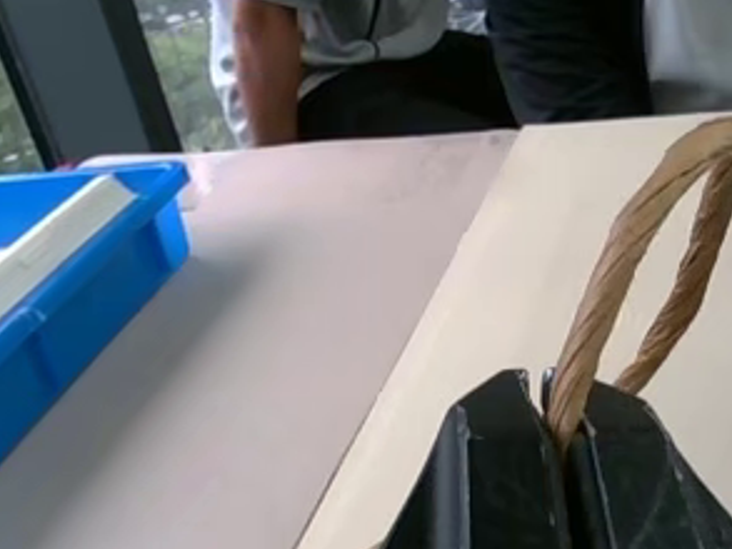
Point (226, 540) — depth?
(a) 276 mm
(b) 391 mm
b
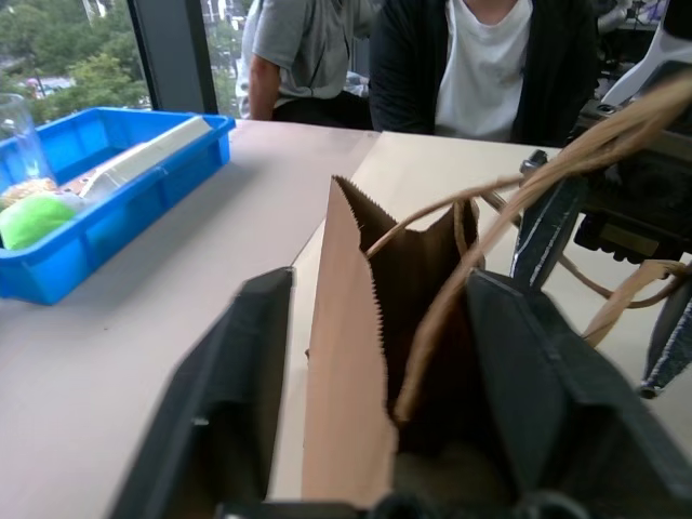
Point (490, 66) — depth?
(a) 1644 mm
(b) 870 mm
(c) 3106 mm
b
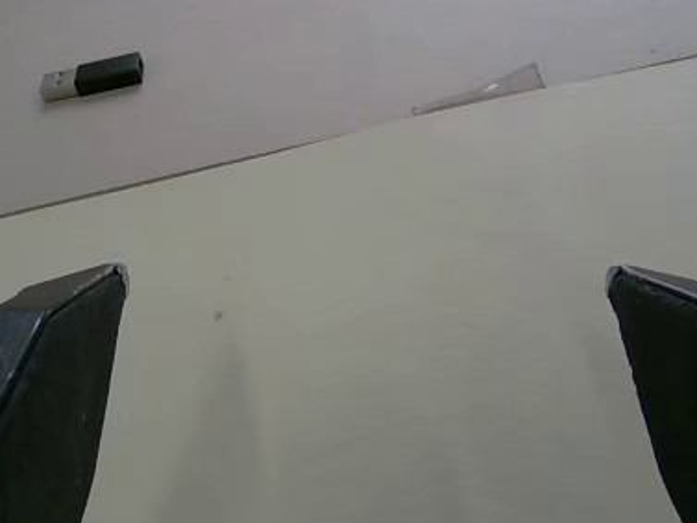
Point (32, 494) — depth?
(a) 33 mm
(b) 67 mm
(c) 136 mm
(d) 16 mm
b
